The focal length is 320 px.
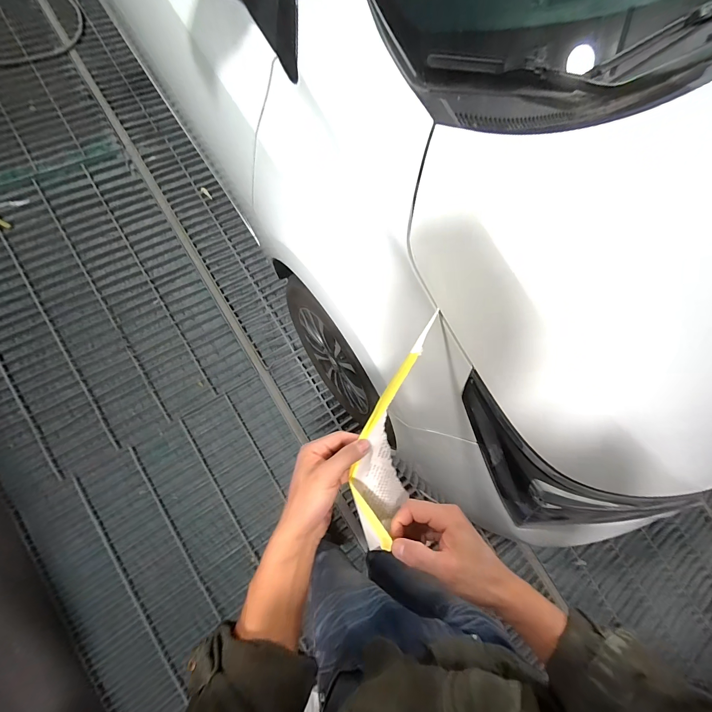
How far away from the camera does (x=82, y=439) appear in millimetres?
1078

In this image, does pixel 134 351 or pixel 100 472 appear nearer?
pixel 100 472

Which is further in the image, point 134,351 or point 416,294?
point 134,351

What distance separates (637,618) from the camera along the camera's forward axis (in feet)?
4.153

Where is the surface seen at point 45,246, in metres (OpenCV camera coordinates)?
(-1.176, -0.416, 1.195)

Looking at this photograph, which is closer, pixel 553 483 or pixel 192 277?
pixel 553 483

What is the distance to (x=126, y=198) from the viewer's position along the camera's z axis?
1.288 metres

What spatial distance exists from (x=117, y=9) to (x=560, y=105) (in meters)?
1.218

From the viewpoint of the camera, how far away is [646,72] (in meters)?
0.635

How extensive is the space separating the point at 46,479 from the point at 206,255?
0.962 meters

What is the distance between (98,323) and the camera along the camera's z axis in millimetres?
1217

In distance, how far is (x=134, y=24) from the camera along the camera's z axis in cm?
85.3

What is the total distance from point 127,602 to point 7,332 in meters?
1.015

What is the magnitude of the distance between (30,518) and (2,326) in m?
0.669

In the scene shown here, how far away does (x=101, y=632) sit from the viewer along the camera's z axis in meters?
0.981

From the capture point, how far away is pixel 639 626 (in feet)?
4.126

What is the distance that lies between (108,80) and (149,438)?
58.33 inches

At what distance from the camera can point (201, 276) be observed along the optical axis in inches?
52.00

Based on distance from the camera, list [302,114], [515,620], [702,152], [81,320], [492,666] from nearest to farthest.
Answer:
[515,620] < [492,666] < [302,114] < [702,152] < [81,320]

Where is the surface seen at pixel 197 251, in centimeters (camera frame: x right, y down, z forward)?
(-66.3, -43.6, 132.2)

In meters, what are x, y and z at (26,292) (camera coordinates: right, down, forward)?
(-1.227, -0.236, 1.174)

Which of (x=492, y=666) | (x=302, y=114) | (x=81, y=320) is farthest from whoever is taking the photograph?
(x=81, y=320)

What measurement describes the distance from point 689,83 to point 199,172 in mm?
1540
